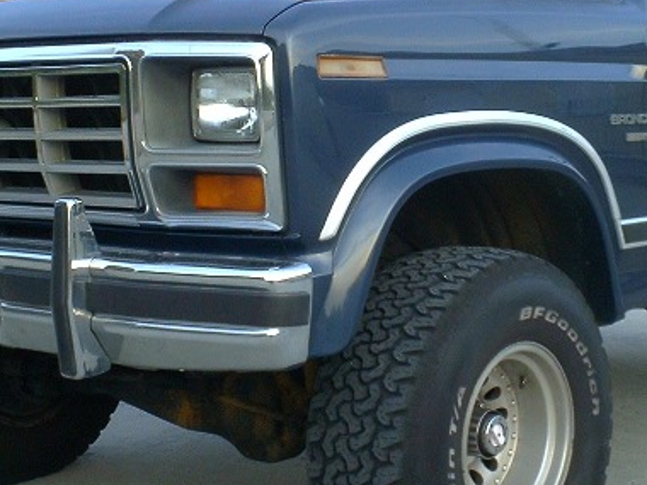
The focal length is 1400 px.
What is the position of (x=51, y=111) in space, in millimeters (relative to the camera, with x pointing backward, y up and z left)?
(-3287, 307, 634)

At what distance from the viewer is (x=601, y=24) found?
3.79m

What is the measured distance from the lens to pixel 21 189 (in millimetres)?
3428

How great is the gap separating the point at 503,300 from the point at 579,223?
2.03 ft

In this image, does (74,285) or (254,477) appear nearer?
(74,285)

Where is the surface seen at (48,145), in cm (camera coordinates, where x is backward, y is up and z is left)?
(-329, 23, 64)

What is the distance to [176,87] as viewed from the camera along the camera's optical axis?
3.07 metres

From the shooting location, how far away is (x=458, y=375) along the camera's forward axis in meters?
3.18

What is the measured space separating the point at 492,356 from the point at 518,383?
13.4 inches

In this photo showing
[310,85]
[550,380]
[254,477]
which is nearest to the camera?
[310,85]

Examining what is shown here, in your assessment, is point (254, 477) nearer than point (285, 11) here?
No

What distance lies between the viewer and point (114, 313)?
304 cm

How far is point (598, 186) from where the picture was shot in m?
3.73

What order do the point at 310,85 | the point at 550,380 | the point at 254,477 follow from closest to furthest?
the point at 310,85 < the point at 550,380 < the point at 254,477

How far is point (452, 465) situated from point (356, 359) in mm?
322

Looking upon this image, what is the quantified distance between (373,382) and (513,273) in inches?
18.7

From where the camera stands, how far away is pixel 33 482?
4.74 m

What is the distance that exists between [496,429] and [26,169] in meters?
1.31

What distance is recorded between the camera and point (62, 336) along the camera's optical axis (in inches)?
121

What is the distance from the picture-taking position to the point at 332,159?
303 centimetres

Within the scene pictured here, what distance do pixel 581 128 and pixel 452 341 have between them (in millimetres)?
811

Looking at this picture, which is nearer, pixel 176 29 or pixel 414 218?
pixel 176 29

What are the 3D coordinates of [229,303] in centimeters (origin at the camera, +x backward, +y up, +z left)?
(-292, -13, 19)
